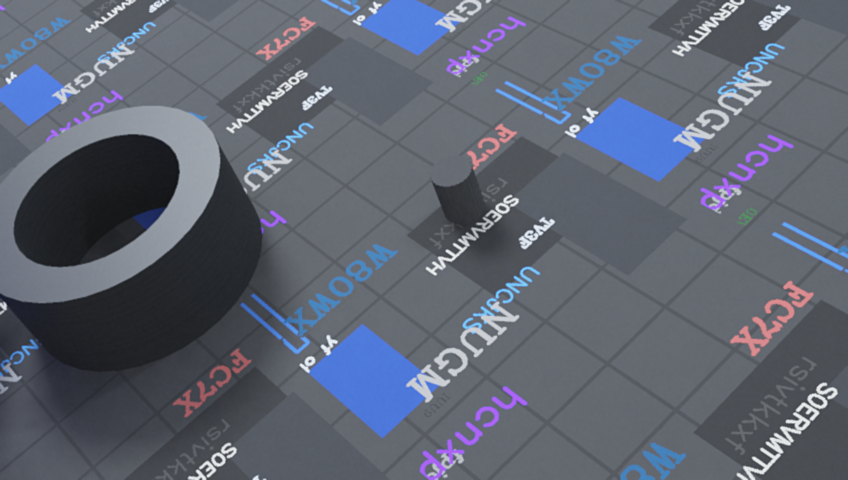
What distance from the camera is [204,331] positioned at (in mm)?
482

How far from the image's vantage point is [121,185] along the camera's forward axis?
0.531 meters

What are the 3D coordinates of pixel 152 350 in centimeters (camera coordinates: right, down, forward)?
(-11.3, 4.6, 47.5)

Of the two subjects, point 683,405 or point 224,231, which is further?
point 224,231

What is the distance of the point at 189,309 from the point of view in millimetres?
471

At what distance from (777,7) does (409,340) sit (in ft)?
0.757

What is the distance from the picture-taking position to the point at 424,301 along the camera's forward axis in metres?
0.461

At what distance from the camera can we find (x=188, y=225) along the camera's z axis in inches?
17.98

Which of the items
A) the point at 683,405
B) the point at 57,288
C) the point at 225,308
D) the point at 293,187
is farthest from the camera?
the point at 293,187

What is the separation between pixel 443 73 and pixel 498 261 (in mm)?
127

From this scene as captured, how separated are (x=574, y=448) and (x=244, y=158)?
235 mm

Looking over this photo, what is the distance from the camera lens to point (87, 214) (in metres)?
0.531

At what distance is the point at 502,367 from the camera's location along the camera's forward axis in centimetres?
42.9

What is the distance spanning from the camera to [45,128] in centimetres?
61.3

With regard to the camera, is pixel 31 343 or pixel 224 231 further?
pixel 31 343

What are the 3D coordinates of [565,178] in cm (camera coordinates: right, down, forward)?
(6.0, -2.6, 48.5)

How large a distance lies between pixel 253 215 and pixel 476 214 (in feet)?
0.331
